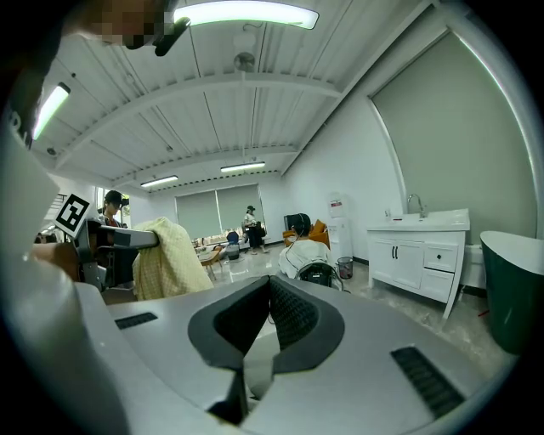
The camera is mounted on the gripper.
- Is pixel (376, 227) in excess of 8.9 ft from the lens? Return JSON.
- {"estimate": false}
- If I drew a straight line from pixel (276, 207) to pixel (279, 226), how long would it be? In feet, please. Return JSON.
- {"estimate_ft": 2.1}
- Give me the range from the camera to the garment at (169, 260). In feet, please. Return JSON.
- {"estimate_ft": 0.6}
